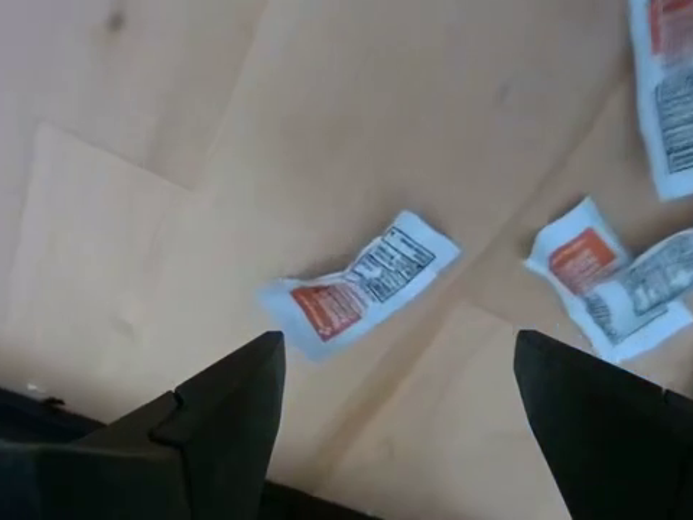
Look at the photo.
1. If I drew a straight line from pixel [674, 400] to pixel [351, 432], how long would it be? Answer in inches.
Roughly 5.2 in.
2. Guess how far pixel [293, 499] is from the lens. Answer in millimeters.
Roughly 199 mm.
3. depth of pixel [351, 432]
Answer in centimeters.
Roughly 18.3 cm.
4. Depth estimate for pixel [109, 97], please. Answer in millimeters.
Roughly 129 mm.
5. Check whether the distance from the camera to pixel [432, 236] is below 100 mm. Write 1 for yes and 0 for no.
0
